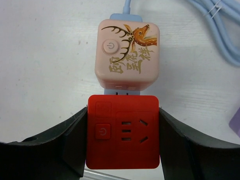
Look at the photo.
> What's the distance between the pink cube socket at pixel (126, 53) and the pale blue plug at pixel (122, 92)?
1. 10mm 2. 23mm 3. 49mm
3
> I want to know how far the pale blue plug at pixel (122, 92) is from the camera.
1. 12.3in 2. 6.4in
2
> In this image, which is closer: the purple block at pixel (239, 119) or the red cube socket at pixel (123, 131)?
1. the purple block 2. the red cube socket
2
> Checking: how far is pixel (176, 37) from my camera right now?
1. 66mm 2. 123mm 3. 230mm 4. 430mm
3
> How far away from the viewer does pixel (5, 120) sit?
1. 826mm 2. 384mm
2
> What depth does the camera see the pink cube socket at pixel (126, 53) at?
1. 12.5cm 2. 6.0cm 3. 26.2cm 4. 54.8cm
1
